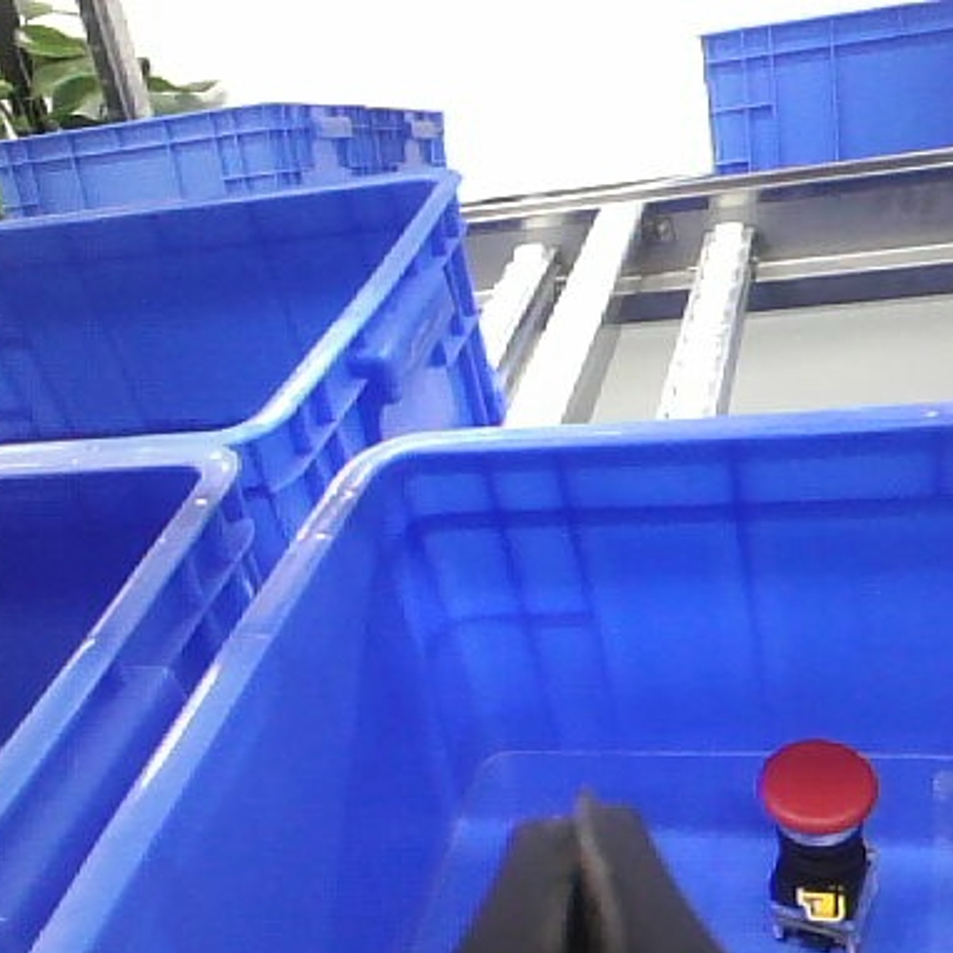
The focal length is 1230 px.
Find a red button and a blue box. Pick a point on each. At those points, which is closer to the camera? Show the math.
Red button: pixel (819, 784), depth ≈ 41.0 cm
Blue box: pixel (951, 73), depth ≈ 137.1 cm
Compare the depths: 41.0 < 137.1
Closer: red button
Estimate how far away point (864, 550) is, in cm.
45.0
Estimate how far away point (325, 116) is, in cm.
164.6
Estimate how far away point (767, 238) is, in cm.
108.6
